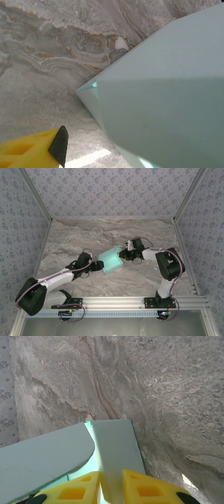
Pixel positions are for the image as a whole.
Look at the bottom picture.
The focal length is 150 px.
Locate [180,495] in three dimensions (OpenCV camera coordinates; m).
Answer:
(0.028, 0.031, 0.061)

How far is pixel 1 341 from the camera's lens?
529 millimetres

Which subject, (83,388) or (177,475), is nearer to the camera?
(177,475)

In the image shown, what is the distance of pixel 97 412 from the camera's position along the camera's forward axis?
15.7cm

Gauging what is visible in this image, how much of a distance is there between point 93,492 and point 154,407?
0.07m

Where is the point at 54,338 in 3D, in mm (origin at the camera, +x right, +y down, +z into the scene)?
(-84, -119, 217)

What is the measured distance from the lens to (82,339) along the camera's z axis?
0.531ft

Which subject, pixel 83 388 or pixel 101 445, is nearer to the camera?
pixel 101 445

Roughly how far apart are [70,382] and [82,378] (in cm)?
3.0

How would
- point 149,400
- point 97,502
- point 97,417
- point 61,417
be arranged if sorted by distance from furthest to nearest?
point 61,417
point 97,417
point 149,400
point 97,502

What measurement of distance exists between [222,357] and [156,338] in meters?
0.04

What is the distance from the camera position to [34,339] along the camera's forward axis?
0.950 feet

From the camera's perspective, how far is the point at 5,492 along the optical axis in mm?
60

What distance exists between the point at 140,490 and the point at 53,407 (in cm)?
22.2

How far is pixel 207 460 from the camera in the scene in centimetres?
8.2

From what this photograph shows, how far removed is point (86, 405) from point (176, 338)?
0.11m

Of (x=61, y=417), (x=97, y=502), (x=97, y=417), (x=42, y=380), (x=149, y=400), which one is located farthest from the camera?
(x=42, y=380)

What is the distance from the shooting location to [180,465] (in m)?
0.10

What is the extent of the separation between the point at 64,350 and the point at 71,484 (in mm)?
183

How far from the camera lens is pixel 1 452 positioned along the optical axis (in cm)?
7.1

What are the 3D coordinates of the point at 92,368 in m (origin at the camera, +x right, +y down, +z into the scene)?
(-0.020, -0.054, 0.154)

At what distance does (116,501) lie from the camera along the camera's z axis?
0.09 meters

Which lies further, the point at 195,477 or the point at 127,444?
the point at 127,444
